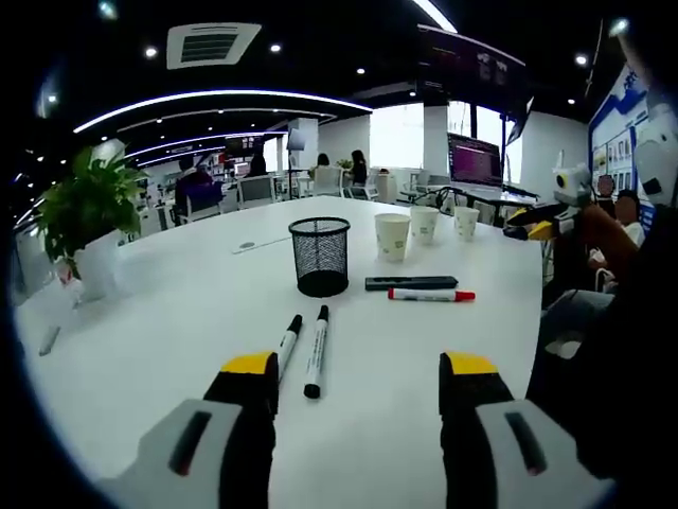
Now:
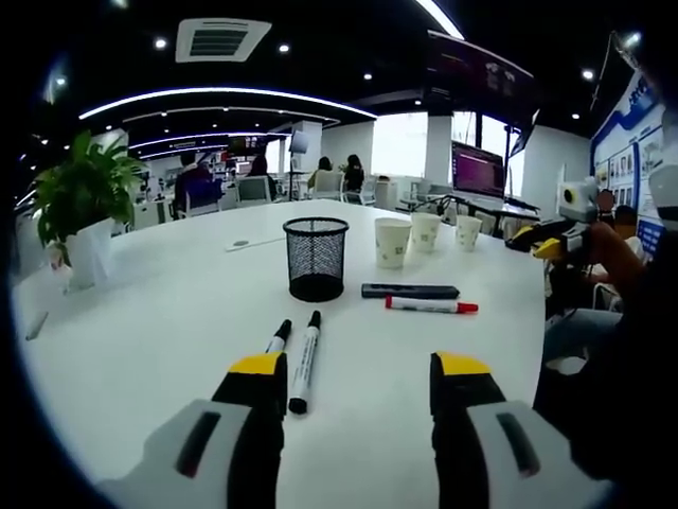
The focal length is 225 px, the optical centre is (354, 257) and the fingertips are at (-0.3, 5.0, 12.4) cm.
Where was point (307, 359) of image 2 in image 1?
[319, 349]
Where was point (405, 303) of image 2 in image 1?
[406, 294]
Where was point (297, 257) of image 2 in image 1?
[302, 256]
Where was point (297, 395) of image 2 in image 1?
[311, 381]
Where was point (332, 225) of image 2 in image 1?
[334, 224]
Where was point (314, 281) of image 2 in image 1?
[320, 277]
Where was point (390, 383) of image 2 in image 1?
[395, 368]
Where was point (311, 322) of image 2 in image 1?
[320, 316]
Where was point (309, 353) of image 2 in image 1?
[320, 344]
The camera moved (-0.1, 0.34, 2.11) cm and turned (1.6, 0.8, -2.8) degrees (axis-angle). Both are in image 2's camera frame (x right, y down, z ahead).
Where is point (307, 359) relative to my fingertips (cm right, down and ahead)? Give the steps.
In image 1: (319, 349)
Lens distortion: small
Corrected for the turn = (319, 349) rotated by (-1.6, -0.8, 2.8) degrees = (311, 355)
Shift in x = 311 − 307 = 4 px, too small to triangulate
Depth ≈ 19.0 cm
Right of the camera ≈ -4.3 cm
Down from the camera ≈ 9.4 cm
From the fingertips = (right, down, depth) − fingertips = (-4.3, 9.4, 19.0) − (-0.3, 5.0, 12.4) = (-4.0, 4.4, 6.6) cm
Between the fingers? no
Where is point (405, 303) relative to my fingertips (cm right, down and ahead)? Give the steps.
In image 1: (406, 294)
Lens distortion: small
Corrected for the turn = (406, 294) rotated by (-1.6, -0.8, 2.8) degrees = (401, 303)
Shift in x = 401 − 405 = -4 px, too small to triangulate
Depth ≈ 28.7 cm
Right of the camera ≈ 6.7 cm
Down from the camera ≈ 6.1 cm
From the fingertips = (right, down, depth) − fingertips = (6.7, 6.1, 28.7) − (-0.3, 5.0, 12.4) = (7.0, 1.1, 16.3) cm
Between the fingers? no
